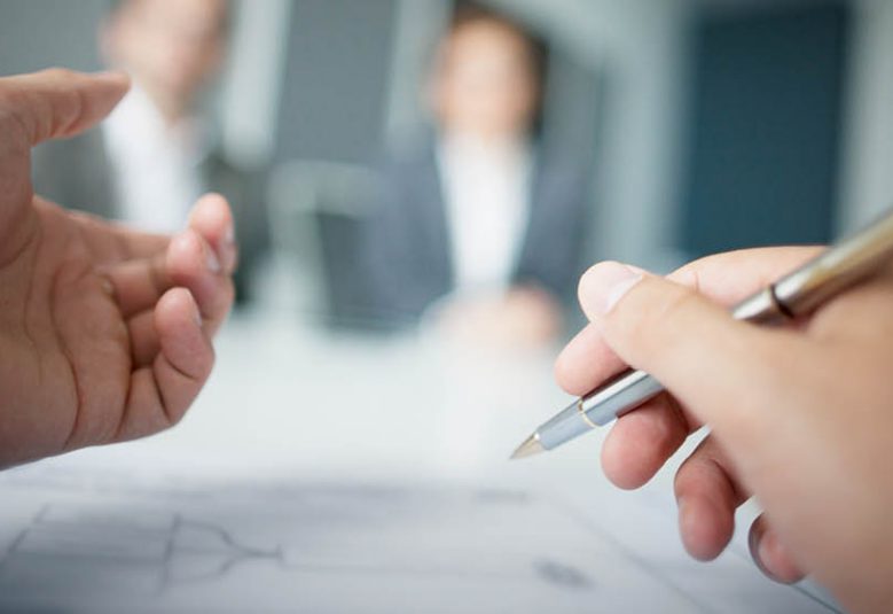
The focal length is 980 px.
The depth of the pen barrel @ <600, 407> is 24 cm.
